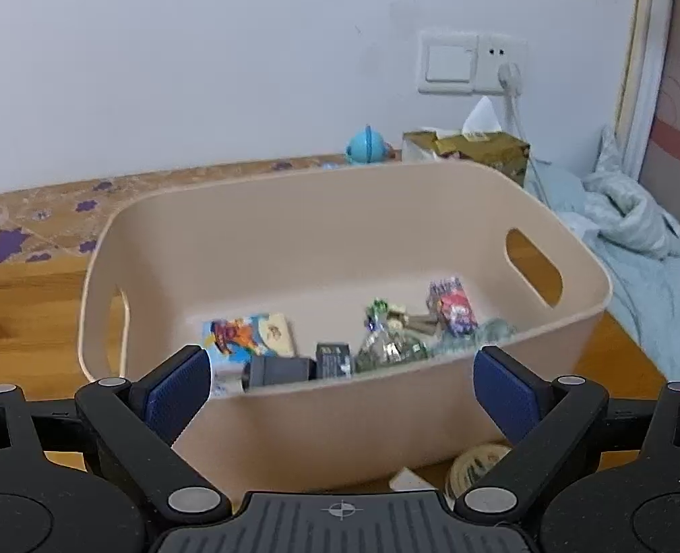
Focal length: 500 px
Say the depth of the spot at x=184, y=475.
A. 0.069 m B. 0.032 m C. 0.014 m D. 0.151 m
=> A.
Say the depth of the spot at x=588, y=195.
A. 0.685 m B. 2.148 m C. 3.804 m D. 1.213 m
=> A.
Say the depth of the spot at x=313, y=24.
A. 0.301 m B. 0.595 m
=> B.
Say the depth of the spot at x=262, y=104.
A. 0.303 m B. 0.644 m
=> B.
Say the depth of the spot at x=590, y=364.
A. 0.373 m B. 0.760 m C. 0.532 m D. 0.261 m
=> A.
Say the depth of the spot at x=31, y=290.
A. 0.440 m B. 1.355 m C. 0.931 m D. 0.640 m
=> A.
